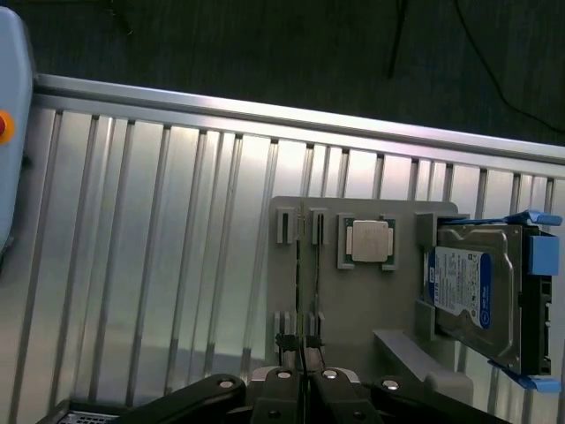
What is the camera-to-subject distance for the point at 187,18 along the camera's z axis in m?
1.233

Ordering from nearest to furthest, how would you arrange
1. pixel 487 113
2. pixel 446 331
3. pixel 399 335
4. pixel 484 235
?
pixel 484 235 < pixel 446 331 < pixel 399 335 < pixel 487 113

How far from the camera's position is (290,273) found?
0.374 metres

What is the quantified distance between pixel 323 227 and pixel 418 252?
112mm

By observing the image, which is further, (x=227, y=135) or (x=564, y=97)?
(x=564, y=97)

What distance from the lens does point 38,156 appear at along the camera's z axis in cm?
37.4

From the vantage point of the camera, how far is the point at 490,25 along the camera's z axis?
1.291m

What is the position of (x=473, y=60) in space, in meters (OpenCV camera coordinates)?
(0.712, -0.577, 1.276)

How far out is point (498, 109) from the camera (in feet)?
4.167

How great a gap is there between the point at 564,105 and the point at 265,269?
148.8cm

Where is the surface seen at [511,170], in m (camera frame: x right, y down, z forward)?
(0.262, -0.052, 0.392)

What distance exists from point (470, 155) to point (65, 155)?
1.478 feet

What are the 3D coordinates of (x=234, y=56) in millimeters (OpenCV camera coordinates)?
(-168, -569, 1231)

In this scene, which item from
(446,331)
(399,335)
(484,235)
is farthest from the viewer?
(399,335)

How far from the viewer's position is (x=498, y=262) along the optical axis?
0.254m

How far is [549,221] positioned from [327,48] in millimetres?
1190

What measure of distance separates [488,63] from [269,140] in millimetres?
1285

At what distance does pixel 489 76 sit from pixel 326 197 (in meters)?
1.253

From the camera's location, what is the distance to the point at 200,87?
1.219 metres

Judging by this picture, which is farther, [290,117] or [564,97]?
[564,97]

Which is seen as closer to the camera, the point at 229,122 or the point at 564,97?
the point at 229,122

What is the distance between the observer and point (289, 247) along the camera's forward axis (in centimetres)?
37.5

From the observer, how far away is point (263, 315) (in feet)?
1.236
